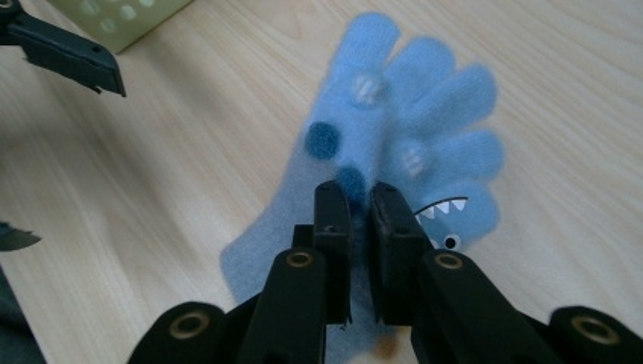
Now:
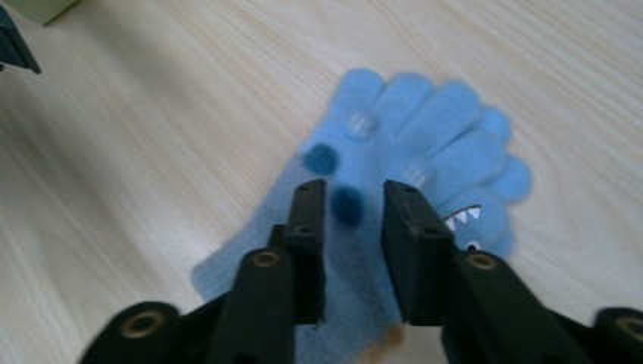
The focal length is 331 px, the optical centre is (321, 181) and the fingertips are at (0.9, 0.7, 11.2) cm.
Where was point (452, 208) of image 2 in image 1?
[437, 197]
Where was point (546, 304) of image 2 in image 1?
[512, 302]
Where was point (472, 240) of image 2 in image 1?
[452, 233]
